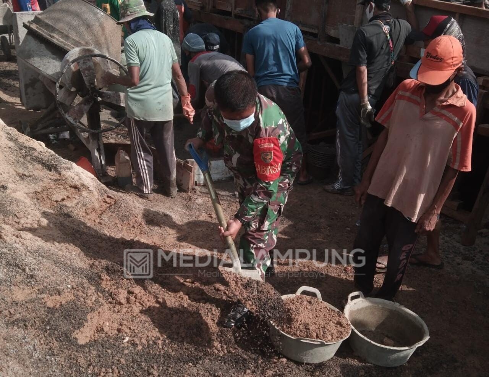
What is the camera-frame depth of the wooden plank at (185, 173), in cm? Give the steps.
Edges: (186, 159), (186, 192)
Physical size across the line of sight ≈ 38.1 cm
Size in pixels = 192 - 159 = 33 px
Focal length ≈ 460 px
Distance from the camera = focal length × physical size / size in pixels = 460 × 38.1 / 33 = 531.1 cm
